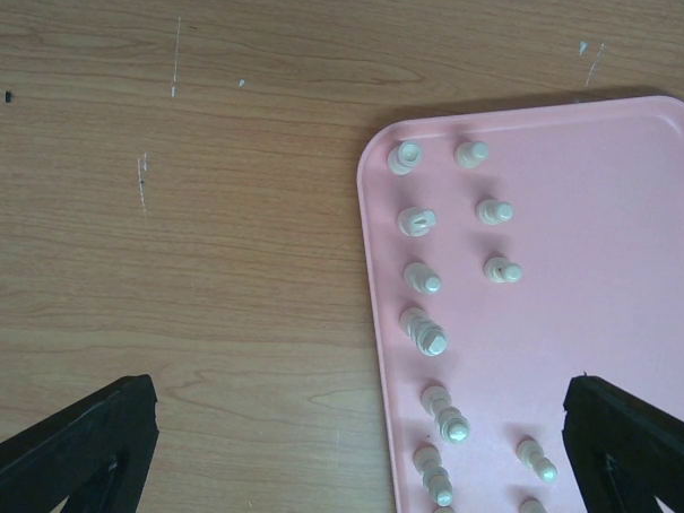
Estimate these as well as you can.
(1) Is the tray at (588, 264) to the gripper's left or to its right?
Solution: Right.
(2) how far forward along the approach axis is the tray at (588, 264) relative to the finger tips
Report lengths in cm.
Solution: 17.7cm.
